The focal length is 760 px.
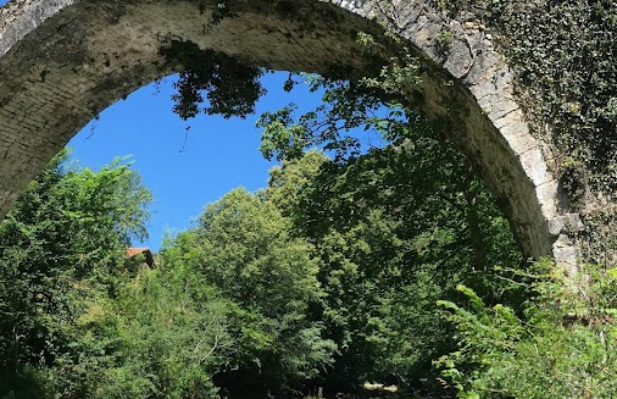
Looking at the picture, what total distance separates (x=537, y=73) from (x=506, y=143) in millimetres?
619

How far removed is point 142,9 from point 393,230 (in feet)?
17.4

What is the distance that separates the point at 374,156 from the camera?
10.1 metres

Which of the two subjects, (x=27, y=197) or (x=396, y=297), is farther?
(x=396, y=297)

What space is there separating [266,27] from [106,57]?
2.34 metres

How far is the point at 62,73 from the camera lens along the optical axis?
29.6ft

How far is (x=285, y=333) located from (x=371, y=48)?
18434 mm

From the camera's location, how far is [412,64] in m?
6.69

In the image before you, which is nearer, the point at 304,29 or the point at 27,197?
the point at 304,29

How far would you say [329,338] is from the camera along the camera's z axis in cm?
2817

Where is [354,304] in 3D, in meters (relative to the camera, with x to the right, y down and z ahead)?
(1.66, 3.89, 28.32)

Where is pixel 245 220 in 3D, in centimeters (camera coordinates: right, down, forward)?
(-215, 70, 2552)

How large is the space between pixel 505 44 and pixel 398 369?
2505 cm

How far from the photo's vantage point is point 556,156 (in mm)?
6159

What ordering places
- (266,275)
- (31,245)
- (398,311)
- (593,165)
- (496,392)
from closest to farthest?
(496,392), (593,165), (31,245), (398,311), (266,275)

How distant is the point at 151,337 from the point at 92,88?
5.97m

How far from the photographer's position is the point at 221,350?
22309 mm

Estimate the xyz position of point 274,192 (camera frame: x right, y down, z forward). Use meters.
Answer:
(-1.37, -0.30, 30.31)

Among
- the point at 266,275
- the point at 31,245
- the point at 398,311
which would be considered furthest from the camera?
the point at 266,275

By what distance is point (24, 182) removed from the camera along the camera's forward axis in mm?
10690

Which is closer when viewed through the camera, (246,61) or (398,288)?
(246,61)

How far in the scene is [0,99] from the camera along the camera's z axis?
9.15 m

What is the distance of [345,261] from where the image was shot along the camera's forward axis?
28.2 meters
